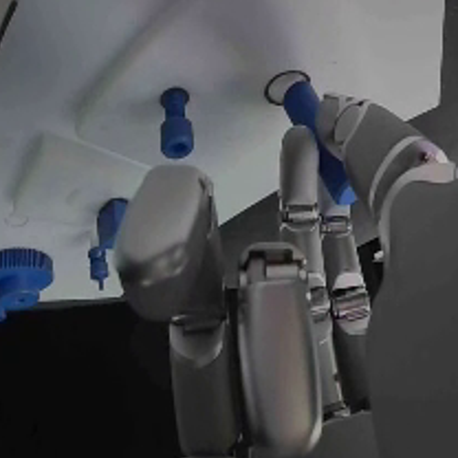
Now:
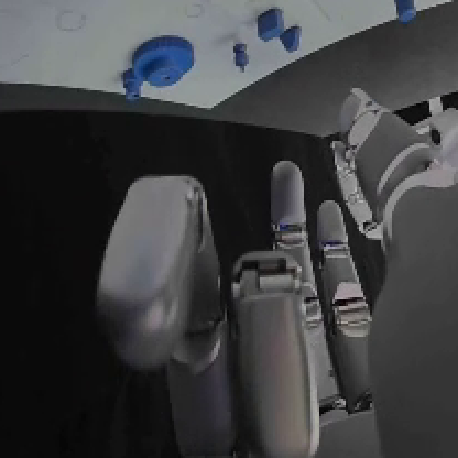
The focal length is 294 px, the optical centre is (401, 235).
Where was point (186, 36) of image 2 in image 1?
[29, 245]
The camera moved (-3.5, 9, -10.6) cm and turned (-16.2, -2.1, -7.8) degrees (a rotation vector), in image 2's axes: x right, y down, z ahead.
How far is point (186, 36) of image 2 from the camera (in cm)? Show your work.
Match in image 1: (29, 245)
Lens distortion: too large to triangulate
Depth ~ 20.0 cm
